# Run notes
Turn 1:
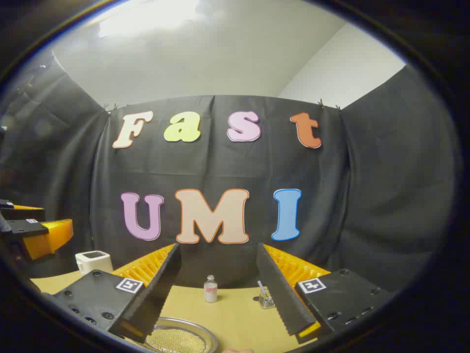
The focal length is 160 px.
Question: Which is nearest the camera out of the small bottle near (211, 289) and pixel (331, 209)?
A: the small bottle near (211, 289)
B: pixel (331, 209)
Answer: A

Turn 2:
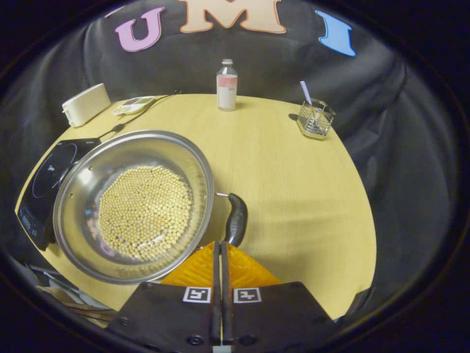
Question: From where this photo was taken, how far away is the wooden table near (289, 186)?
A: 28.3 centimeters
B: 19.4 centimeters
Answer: A

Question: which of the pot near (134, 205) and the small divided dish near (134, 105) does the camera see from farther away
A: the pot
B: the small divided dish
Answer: B

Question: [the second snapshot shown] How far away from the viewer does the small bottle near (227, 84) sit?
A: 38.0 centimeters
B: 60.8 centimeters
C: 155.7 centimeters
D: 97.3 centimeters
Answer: A

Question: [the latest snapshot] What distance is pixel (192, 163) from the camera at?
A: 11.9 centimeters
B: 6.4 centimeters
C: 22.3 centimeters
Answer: C

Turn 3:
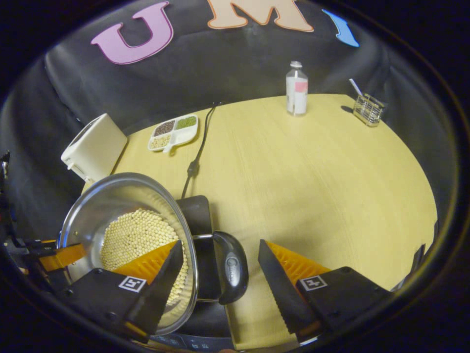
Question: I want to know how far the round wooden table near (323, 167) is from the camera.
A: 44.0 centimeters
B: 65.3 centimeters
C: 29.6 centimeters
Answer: C

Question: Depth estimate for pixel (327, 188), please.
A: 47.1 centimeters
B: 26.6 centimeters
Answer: B

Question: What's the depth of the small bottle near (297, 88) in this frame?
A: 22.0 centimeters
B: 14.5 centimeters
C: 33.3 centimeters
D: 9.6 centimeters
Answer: C

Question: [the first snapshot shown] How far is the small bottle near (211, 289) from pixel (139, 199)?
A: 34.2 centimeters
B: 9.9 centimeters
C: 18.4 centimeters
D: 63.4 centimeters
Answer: D

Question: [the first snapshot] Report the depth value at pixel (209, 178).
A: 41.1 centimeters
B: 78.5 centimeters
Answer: B

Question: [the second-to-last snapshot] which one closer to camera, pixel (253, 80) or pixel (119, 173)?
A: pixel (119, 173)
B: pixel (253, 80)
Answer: A

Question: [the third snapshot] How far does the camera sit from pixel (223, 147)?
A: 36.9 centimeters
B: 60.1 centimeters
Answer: A

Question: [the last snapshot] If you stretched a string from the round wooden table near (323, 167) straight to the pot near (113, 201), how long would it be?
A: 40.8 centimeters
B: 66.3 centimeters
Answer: A

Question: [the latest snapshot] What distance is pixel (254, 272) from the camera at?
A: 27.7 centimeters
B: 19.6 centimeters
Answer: B

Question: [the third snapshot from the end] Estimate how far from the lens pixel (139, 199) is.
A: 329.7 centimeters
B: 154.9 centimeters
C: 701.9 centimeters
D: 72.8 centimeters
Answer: D

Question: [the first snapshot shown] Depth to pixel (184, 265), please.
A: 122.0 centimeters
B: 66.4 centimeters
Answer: B

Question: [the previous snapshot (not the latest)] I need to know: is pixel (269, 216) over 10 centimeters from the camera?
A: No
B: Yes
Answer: B

